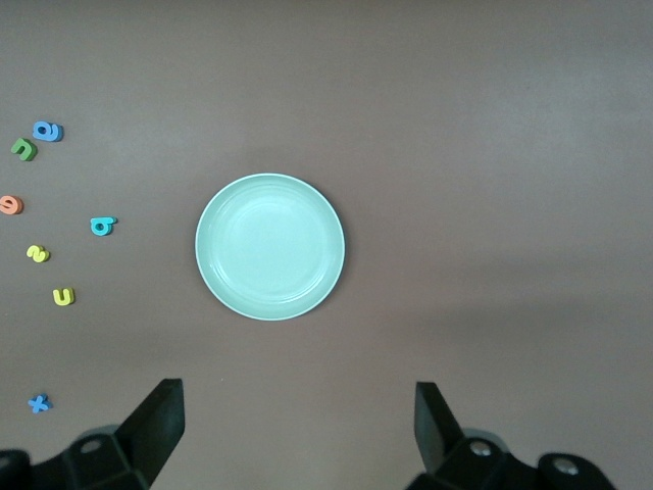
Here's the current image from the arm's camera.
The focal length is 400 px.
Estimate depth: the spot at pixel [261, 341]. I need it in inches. 22.5 in
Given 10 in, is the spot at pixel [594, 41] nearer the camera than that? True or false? False
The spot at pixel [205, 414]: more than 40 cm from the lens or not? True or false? True
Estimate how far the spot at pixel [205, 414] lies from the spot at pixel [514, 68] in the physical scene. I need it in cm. 65.2 cm
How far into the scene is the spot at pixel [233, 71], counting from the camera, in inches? 20.3 in
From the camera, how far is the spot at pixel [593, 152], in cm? 52.3 cm
